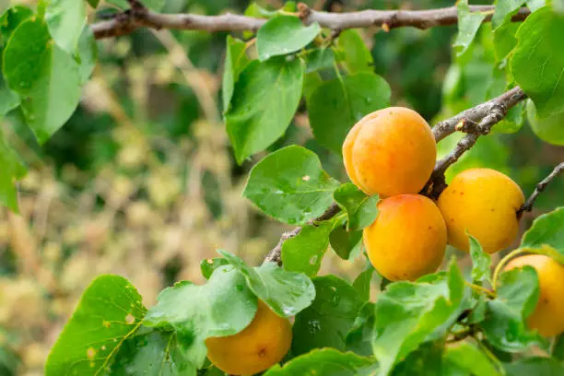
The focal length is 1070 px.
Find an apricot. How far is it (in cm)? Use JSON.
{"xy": [390, 152], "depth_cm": 51.6}
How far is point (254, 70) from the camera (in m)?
0.707
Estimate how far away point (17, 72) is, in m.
0.746
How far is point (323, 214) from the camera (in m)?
0.556
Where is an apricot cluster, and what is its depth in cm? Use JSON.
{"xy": [415, 216], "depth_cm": 50.4}
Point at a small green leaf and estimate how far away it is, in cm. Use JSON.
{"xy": [204, 311], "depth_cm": 50.1}
